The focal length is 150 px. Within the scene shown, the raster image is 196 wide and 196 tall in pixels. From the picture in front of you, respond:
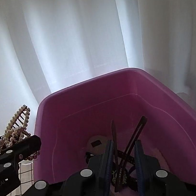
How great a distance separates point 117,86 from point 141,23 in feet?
0.550

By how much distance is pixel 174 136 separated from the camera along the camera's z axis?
0.824ft

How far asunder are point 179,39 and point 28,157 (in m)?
0.394

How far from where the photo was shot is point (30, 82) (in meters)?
0.343

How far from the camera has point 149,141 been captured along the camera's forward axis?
37.7cm

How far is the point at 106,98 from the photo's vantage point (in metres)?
0.376

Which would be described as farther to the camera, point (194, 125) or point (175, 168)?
point (175, 168)

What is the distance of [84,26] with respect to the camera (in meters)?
0.323

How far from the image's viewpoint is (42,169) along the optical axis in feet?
0.630

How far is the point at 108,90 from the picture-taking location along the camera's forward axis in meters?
0.368

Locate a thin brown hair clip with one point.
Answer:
[128,153]

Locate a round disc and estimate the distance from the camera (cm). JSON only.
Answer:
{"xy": [97, 143], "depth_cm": 37.7}

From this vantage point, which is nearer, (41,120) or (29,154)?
(29,154)

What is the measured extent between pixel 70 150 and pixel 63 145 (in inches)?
1.35

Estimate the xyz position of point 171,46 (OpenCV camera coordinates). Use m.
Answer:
(0.175, -0.130, 0.317)

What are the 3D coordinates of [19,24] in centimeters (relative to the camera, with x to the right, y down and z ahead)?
(-17.6, -16.0, 26.1)

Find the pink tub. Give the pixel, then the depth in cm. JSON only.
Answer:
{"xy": [79, 96], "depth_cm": 35.8}

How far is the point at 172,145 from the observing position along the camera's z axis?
26.3cm

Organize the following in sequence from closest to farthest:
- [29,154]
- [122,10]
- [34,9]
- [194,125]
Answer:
1. [29,154]
2. [194,125]
3. [34,9]
4. [122,10]
